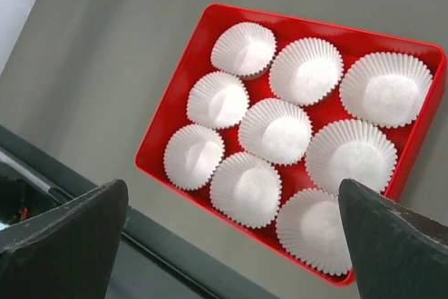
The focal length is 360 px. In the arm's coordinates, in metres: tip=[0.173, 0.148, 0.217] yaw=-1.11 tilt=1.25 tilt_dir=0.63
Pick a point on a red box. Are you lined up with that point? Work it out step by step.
Red box: at (355, 43)
Going straight down, the gripper lands at: (335, 224)
Offset right in the image ≈ 0.038 m
Offset up in the image ≈ 0.161 m
Image right, in the arm's axes = (cos(yaw), sin(yaw)) = (cos(-1.11), sin(-1.11)) = (0.445, -0.896)
Image up, in the arm's axes = (-sin(yaw), cos(yaw)) = (0.896, 0.445)
Move = offset right × image right + offset up × image up = 0.038 × (0.445, -0.896) + 0.161 × (0.896, 0.445) = (0.161, 0.038) m
Goal = tip + move = (0.173, 0.148) + (0.161, 0.038) = (0.334, 0.186) m
Length of the move = √(0.161² + 0.038²) = 0.165 m
Lined up (within 0.02 m)? 0.165 ≥ 0.02, so no
